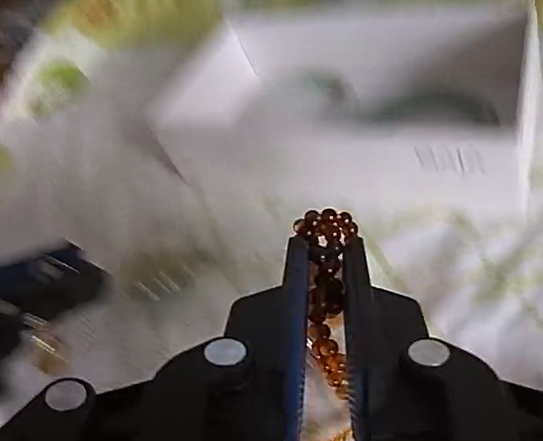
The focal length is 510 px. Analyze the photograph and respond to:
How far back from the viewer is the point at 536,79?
0.22 metres

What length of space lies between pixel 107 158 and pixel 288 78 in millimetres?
139

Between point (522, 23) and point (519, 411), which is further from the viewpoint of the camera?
point (522, 23)

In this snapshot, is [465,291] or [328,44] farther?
[328,44]

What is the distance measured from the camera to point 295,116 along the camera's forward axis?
0.29 m

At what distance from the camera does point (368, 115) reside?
26.4 centimetres

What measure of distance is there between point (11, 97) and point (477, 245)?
421mm

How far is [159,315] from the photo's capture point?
241mm

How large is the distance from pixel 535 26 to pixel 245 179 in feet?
0.54

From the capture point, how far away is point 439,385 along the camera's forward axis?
7.2 centimetres

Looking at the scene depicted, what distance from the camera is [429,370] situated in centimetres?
7.5

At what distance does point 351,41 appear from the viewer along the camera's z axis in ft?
0.89

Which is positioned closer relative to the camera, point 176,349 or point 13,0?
point 176,349

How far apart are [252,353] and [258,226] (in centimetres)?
17.0

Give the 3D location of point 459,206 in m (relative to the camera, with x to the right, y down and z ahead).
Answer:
(0.079, -0.004, 0.205)

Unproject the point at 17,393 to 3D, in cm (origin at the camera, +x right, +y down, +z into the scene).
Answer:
(-13.9, 9.9, 24.3)

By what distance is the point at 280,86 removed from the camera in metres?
0.31

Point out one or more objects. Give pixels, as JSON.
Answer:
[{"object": "box", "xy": [369, 118]}, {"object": "amber beads", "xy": [325, 229]}]
